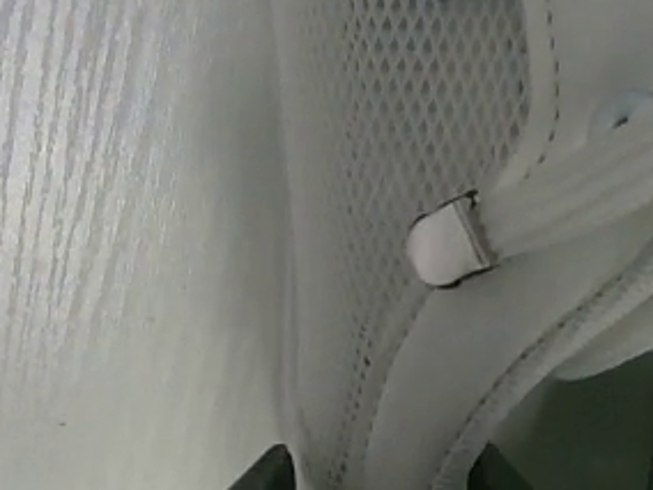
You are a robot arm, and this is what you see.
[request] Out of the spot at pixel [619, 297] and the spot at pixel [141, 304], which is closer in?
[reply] the spot at pixel [619, 297]
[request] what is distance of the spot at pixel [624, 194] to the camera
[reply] 0.091 meters
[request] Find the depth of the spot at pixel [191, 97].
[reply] 0.162 meters
